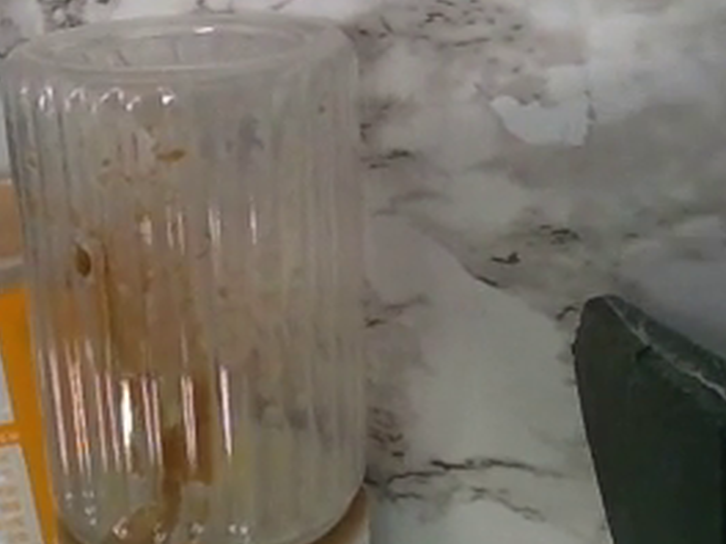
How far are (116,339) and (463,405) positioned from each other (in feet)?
0.196

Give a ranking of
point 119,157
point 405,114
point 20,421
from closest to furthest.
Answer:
point 119,157
point 405,114
point 20,421

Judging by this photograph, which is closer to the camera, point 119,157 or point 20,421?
point 119,157

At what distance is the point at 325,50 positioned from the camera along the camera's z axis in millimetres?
154

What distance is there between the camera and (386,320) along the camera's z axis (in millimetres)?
184

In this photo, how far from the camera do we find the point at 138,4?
207 millimetres

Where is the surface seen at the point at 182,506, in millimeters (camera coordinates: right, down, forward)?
(-26, 33, 156)

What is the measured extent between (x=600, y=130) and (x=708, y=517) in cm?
5.9

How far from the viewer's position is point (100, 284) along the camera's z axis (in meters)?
0.146

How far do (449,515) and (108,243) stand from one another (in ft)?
0.261

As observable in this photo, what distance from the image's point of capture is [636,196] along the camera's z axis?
0.477ft

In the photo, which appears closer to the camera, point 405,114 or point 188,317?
point 188,317

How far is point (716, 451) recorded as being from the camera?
4.00 inches

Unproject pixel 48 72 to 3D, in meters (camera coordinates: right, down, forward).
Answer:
(-0.043, -0.027, 0.143)

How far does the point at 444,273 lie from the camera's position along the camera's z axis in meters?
0.173

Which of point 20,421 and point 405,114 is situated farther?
point 20,421

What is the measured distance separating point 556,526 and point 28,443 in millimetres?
92

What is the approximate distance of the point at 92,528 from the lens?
0.541ft

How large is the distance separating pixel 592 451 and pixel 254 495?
4.8 centimetres

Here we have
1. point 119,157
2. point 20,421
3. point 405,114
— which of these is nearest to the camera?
point 119,157

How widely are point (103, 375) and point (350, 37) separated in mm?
66

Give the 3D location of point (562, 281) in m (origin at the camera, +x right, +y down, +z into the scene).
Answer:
(0.029, 0.001, 0.157)

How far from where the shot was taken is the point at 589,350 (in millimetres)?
148
